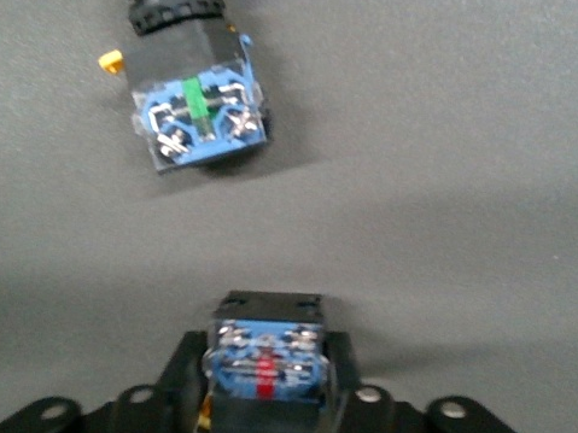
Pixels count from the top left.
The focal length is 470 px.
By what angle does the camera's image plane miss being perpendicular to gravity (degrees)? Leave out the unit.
8
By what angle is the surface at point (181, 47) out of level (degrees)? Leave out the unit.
6
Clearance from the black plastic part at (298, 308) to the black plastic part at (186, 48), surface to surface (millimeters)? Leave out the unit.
68
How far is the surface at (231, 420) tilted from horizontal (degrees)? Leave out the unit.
2
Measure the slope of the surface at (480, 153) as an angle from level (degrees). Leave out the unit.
0
